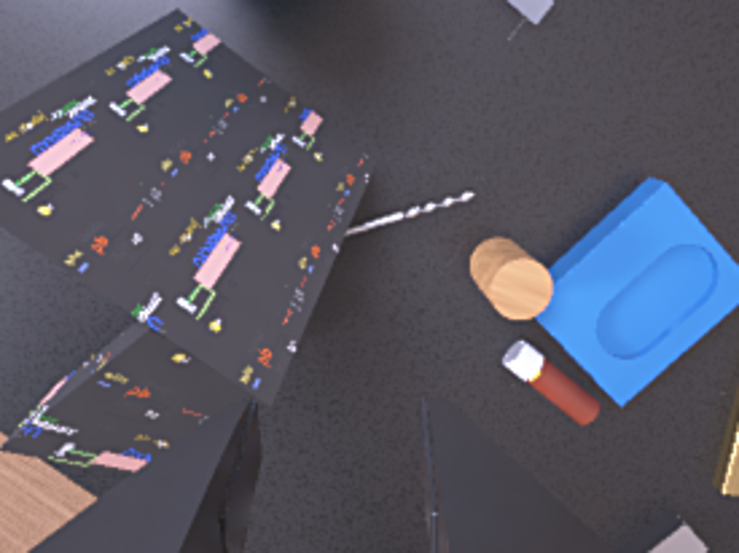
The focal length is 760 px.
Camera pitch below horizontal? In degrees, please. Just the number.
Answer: 75
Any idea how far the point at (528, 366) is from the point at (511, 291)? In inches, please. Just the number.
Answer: 2.2
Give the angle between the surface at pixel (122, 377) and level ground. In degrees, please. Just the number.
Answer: 45
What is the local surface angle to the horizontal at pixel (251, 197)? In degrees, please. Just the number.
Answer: 67
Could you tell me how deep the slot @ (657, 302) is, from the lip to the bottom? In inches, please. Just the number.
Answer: 0.2
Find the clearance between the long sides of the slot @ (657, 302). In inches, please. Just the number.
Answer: 1.3
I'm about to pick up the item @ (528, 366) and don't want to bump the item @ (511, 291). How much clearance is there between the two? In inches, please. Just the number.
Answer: 1.0
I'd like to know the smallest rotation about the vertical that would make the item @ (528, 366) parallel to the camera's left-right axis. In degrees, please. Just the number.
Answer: 40
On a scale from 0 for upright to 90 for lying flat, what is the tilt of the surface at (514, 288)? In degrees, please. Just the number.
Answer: 90
